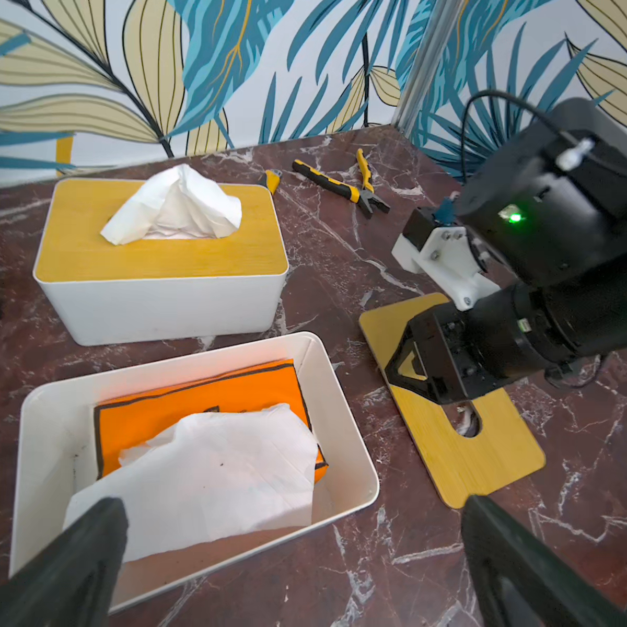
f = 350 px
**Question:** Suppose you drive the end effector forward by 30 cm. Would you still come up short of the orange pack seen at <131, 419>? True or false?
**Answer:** False.

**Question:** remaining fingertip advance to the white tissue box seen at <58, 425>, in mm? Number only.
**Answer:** 122

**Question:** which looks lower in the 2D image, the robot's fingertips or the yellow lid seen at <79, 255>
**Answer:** The robot's fingertips.

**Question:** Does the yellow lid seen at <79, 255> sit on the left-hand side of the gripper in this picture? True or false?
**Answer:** True.

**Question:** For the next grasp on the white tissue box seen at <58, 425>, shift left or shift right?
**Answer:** left

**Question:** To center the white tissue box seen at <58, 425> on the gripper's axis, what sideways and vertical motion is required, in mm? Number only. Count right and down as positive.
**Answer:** [-162, 87]

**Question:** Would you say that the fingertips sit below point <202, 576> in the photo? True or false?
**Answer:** False.

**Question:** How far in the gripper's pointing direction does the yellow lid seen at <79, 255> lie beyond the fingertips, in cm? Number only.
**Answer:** 22.2

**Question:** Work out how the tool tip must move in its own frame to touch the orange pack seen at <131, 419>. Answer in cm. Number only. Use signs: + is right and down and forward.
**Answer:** [-11.3, 8.6, 12.6]

